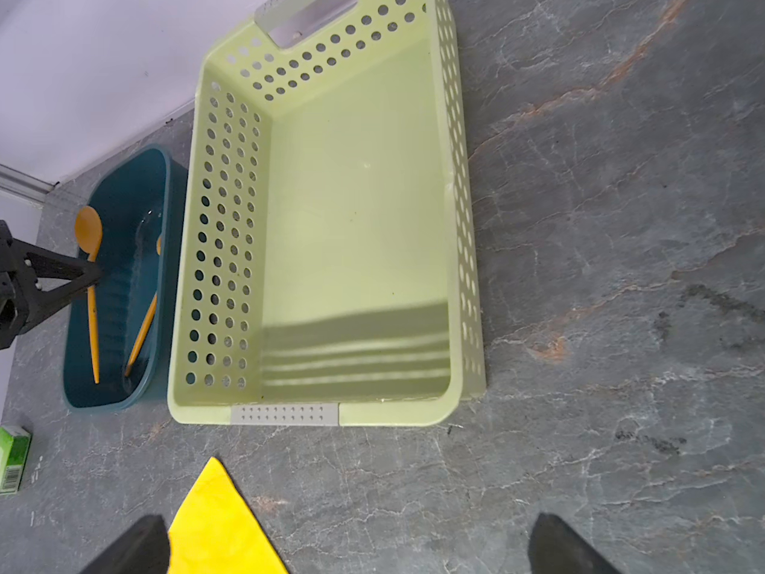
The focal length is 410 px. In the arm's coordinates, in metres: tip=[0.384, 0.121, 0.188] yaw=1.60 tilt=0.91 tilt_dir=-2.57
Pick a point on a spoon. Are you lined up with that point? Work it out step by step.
Spoon: at (88, 233)
Where the gripper would land, going straight down: (509, 471)
Offset right in the image ≈ -0.371 m
Offset up in the image ≈ 0.204 m
Image right, in the arm's axes = (cos(yaw), sin(yaw)) = (cos(1.60), sin(1.60)) = (-0.029, 1.000)
Image up, in the arm's axes = (-sin(yaw), cos(yaw)) = (-1.000, -0.029)
Move = offset right · image right + offset up · image up = -0.371 · (-0.029, 1.000) + 0.204 · (-1.000, -0.029) = (-0.193, -0.377) m
New position = tip + move = (0.384, 0.121) + (-0.193, -0.377) = (0.191, -0.256) m
Distance to move = √((-0.193)² + (-0.377)²) = 0.424 m
Lined up (within 0.02 m)? 0.424 ≥ 0.02, so no
